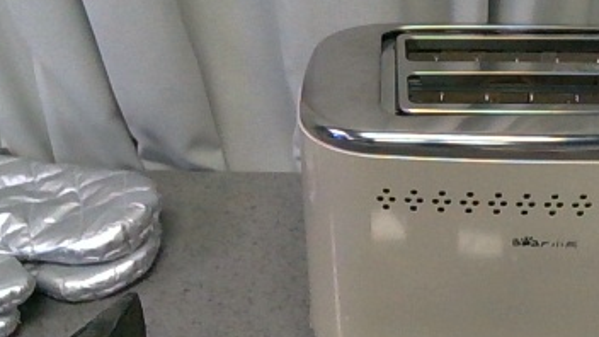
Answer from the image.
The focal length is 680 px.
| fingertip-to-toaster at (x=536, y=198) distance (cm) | 24.1 |
